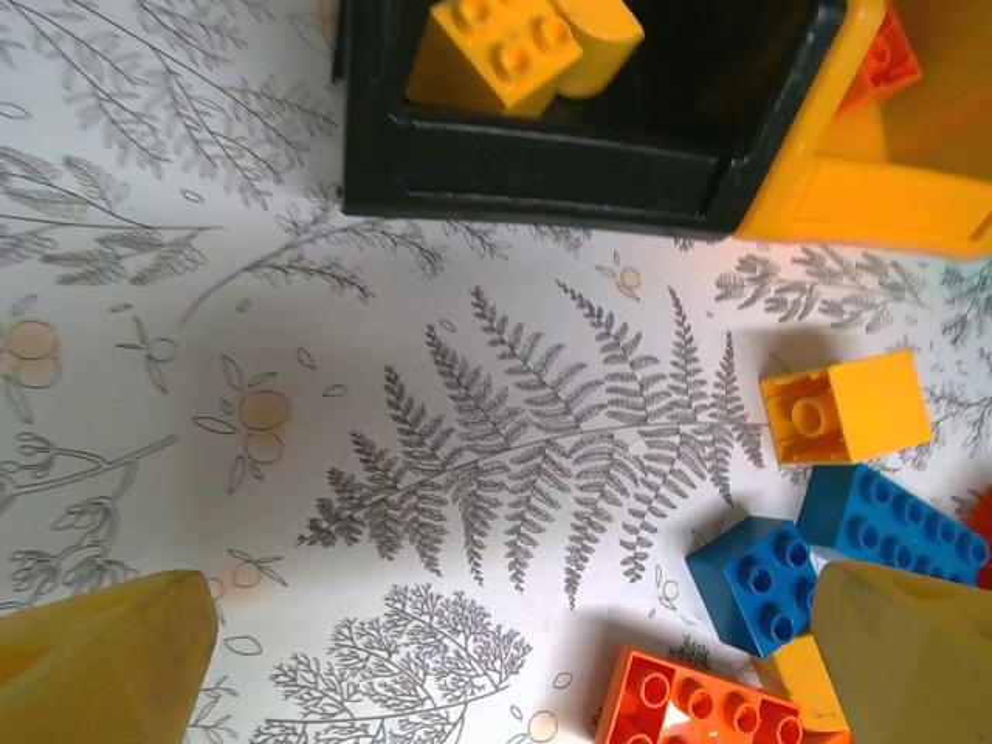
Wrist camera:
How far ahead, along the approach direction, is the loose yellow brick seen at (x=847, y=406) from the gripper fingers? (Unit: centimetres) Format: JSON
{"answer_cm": 10}
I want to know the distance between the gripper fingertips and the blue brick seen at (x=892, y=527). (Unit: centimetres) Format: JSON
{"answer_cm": 17}
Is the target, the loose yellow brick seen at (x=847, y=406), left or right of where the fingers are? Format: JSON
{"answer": "right"}
